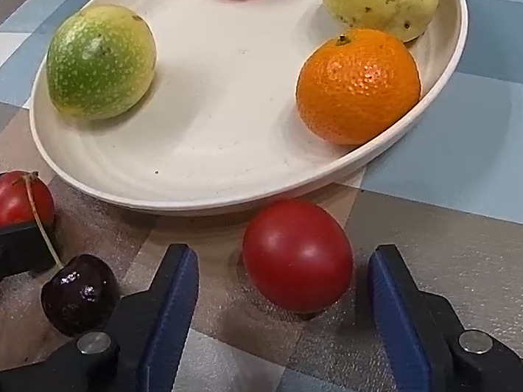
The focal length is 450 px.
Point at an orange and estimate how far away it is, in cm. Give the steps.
Location: (359, 84)
Opposite edges: (304, 121), (407, 50)
Size in the image = √((407 - 304)² + (121 - 50)²) = 125 px
Real size ≈ 4.4 cm
Depth = focal length × real size / size in the image = 450 × 4.4 / 125 = 15.8 cm
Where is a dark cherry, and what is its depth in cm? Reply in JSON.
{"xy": [76, 297], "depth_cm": 13.3}
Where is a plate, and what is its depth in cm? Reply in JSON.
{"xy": [216, 137], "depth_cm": 19.0}
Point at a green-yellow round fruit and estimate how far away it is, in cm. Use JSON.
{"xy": [102, 57], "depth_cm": 18.0}
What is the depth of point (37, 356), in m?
0.139
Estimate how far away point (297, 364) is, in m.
0.127
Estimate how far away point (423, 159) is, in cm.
16.6
